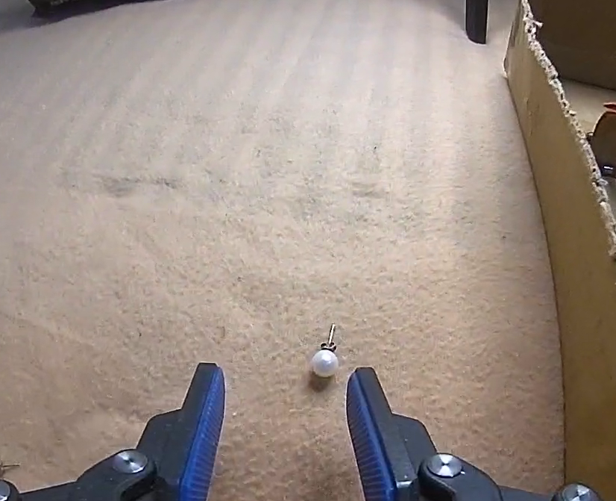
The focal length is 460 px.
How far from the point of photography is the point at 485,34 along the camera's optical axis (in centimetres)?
26.9

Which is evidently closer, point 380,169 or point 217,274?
point 217,274

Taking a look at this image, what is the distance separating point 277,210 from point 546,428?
0.133m

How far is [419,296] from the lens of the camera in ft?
0.532

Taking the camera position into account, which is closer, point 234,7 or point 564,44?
point 564,44

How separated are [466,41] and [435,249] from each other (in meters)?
0.172

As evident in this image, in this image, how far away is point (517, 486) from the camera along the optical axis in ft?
0.403

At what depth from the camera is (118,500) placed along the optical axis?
0.214 ft

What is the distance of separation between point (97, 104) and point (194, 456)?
226mm

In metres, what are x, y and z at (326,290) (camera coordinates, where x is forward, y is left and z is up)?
(0.165, -0.007, -0.014)

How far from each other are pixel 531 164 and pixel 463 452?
132 mm

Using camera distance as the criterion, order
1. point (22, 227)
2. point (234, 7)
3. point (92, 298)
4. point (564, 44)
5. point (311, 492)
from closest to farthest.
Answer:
point (311, 492) → point (92, 298) → point (22, 227) → point (564, 44) → point (234, 7)

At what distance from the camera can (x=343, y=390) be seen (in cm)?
14.5

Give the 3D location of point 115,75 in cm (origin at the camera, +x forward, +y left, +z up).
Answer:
(25.5, 11.9, 11.0)

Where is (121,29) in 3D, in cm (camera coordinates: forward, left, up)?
(29.3, 13.7, 16.6)

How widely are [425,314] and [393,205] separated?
5.0 cm

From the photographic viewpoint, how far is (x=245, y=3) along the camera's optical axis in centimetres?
30.1

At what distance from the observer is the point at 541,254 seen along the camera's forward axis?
16.9 centimetres

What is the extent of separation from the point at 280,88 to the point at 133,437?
184mm

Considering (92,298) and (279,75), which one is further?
(279,75)

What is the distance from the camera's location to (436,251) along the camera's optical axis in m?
0.172

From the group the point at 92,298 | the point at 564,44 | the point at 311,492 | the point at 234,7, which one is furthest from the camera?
the point at 234,7

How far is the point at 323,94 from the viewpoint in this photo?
230 mm
